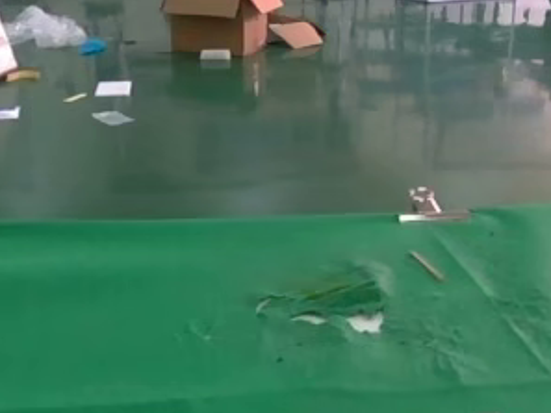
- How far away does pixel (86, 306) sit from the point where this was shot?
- ~0.66 m
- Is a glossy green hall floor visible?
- Yep
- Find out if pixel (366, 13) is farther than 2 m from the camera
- Yep
